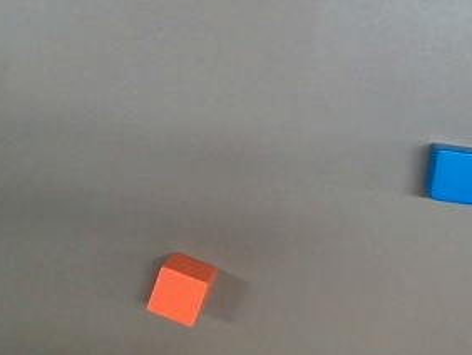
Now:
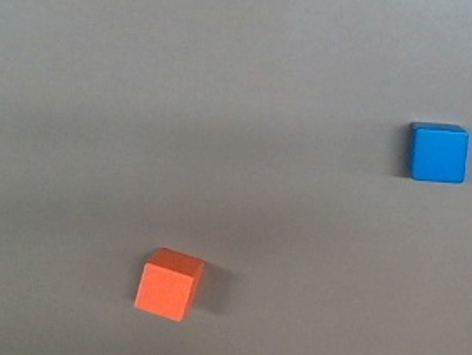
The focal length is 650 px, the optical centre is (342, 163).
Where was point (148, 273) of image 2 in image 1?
[163, 277]
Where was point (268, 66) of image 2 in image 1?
[295, 79]
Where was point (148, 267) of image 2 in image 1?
[163, 270]
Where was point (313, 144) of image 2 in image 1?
[334, 159]
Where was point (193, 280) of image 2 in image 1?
[207, 286]
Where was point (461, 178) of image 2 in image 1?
out of view
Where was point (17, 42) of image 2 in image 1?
[48, 41]
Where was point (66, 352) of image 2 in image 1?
[72, 351]
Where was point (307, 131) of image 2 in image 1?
[328, 146]
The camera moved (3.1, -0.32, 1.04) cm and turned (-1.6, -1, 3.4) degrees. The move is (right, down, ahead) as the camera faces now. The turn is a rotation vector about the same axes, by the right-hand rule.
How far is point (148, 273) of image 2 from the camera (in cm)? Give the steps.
Same point in image 1: (163, 277)
Lens distortion: small
With the camera's turn undone = (163, 277) rotated by (1.6, 1, -3.4) degrees = (182, 268)
Parallax in x = 182 - 148 = 34 px
Pixels from centre = 182 - 342 = -160 px
Depth = (focal length * move right - pixels from centre * move ahead) / parallax = (650 * 3.1 - (-160) * 1.04) / 34 = (2015 - (-166.4)) / 34 = 2181.4 / 34 = 64.2 cm
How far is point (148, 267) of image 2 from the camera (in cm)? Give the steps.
Same point in image 1: (163, 270)
Lens distortion: small
With the camera's turn undone = (163, 270) rotated by (1.6, 1, -3.4) degrees = (182, 261)
Parallax in x = 182 - 148 = 34 px
Pixels from centre = 182 - 342 = -160 px
Depth = (focal length * move right - pixels from centre * move ahead) / parallax = (650 * 3.1 - (-160) * 1.04) / 34 = (2015 - (-166.4)) / 34 = 2181.4 / 34 = 64.2 cm
